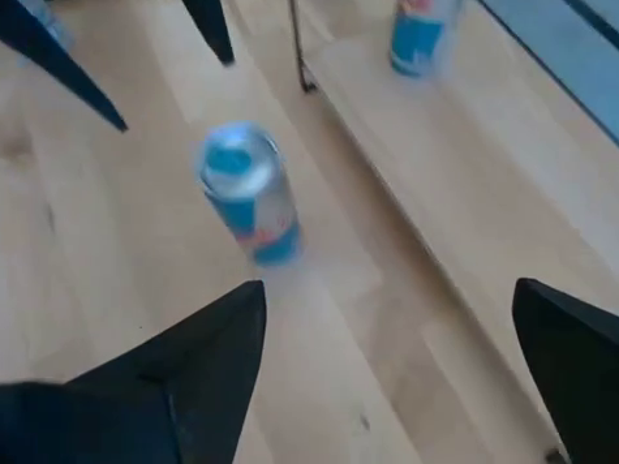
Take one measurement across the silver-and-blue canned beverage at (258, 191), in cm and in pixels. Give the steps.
True size ~ 4.8 cm
Edge pixels: (212, 205), (287, 183)
Apparent size = sqrt((287 - 212)**2 + (205 - 183)**2) = 78 px
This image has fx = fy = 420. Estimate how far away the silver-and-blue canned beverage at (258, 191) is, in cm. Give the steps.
Depth = focal length * true size / apparent size = 420 * 4.8 / 78 = 25.8 cm
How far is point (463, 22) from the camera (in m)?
0.428
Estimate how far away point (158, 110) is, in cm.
43.1
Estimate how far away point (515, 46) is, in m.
0.415
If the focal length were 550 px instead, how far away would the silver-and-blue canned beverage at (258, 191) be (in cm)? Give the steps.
Depth = focal length * true size / apparent size = 550 * 4.8 / 78 = 33.8 cm
